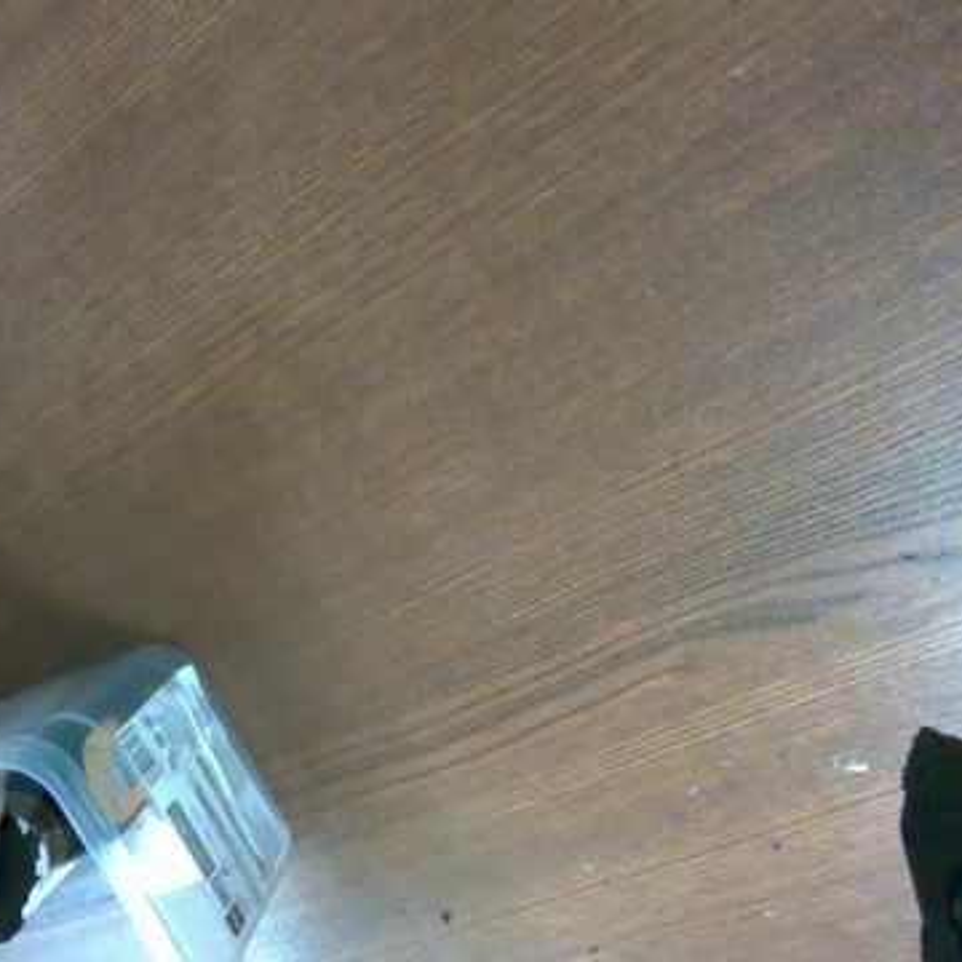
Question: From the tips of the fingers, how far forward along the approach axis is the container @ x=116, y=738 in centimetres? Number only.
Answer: 16.3

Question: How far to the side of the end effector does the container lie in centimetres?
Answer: left: 10.6

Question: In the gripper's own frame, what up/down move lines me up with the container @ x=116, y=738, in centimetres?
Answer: down: 13.6

